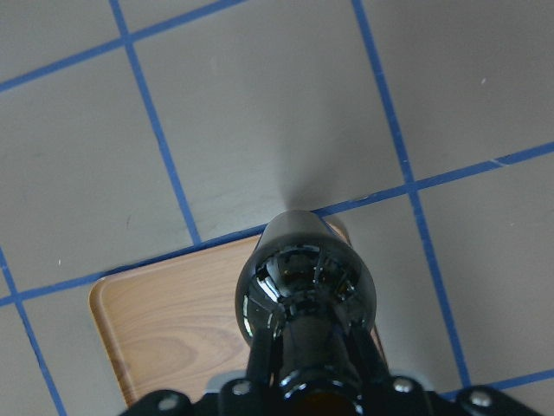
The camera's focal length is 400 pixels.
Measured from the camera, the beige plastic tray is 47.3 cm away.
